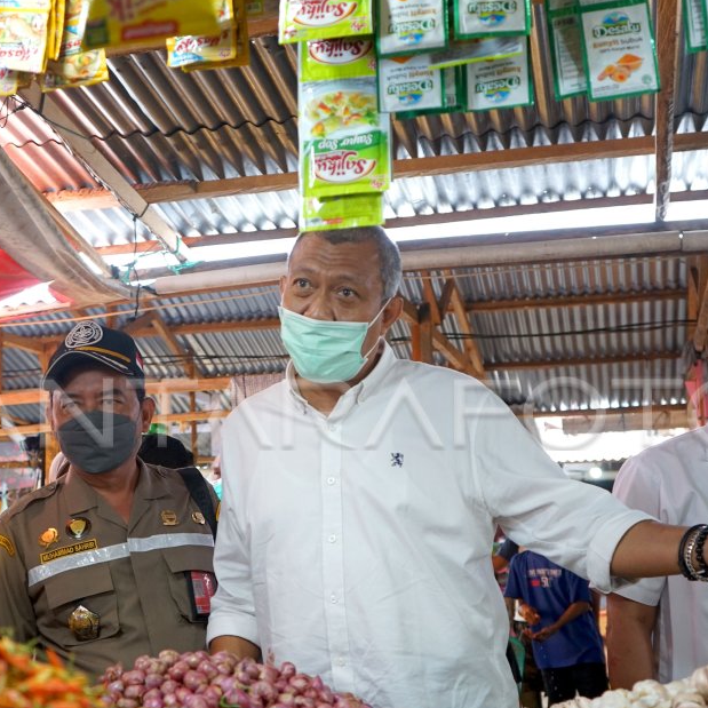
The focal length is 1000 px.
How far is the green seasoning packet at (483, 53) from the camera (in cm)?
244.4
